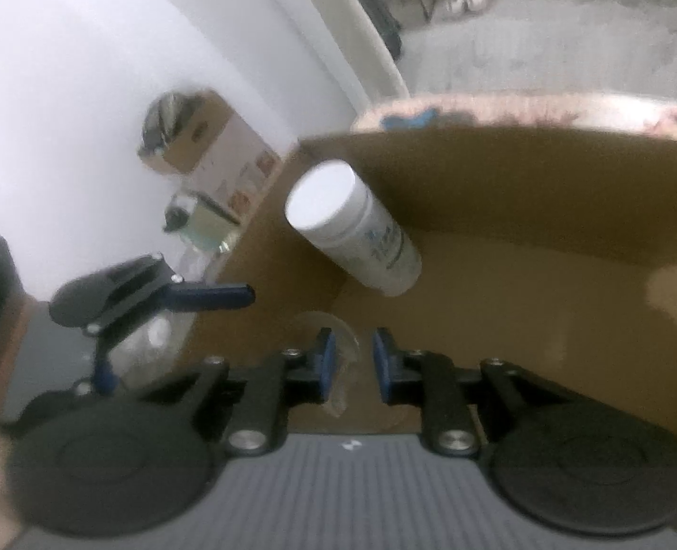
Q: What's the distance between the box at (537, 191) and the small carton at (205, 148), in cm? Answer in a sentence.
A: The box at (537, 191) and the small carton at (205, 148) are 116.9cm apart.
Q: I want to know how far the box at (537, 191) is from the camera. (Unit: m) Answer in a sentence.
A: The distance between the lens and the box at (537, 191) is 0.179m.
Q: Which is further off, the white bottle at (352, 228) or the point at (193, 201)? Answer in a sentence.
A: Of the white bottle at (352, 228) and the point at (193, 201), the one with the larger depth is the point at (193, 201).
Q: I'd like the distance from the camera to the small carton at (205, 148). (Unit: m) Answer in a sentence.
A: The camera is separated from the small carton at (205, 148) by 1.114m.
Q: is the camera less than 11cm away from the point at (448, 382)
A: yep
